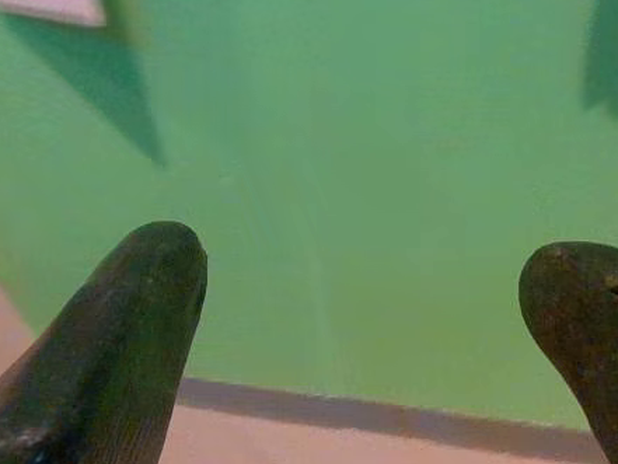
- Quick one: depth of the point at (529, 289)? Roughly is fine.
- That's 4 in.
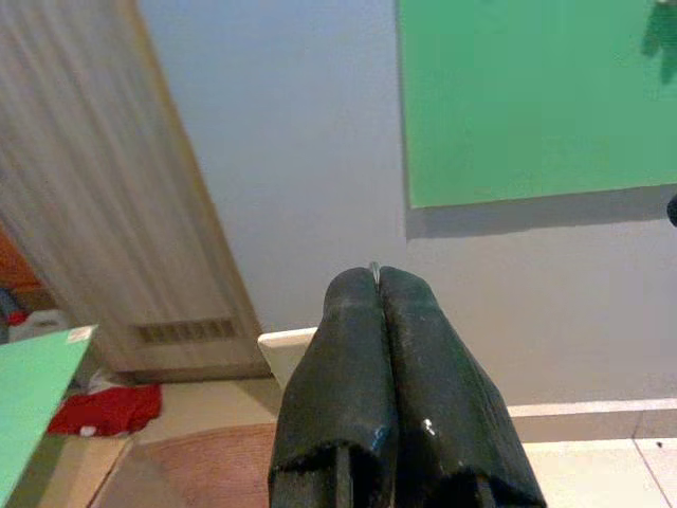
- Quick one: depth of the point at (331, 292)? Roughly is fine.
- That's 3 in.
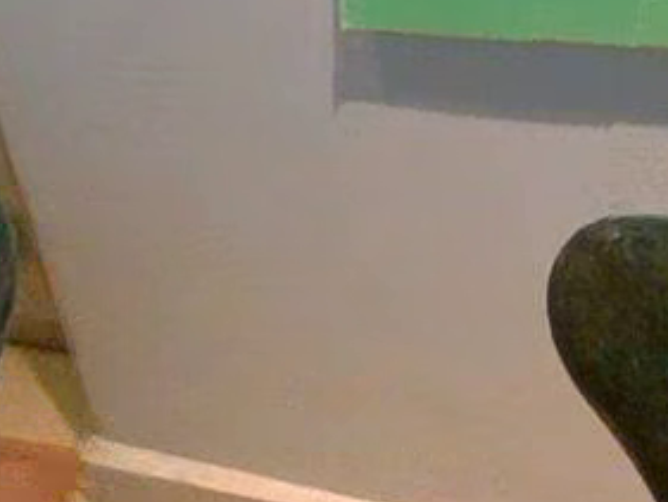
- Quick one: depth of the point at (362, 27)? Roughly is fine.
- That's 22 in.
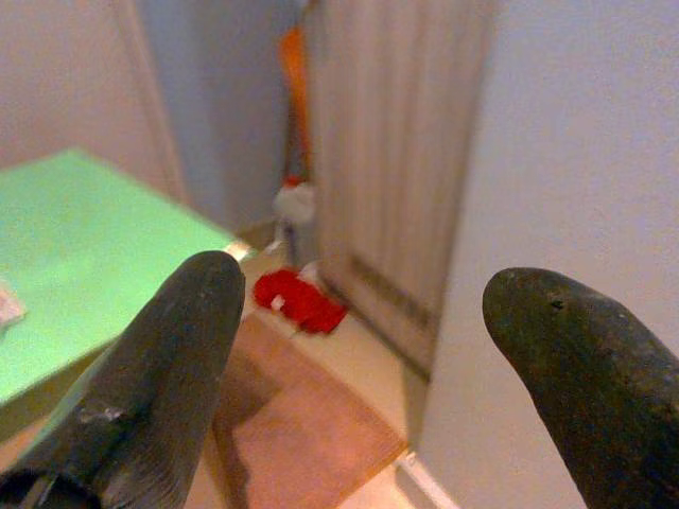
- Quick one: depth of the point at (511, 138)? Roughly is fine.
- That's 14 in.
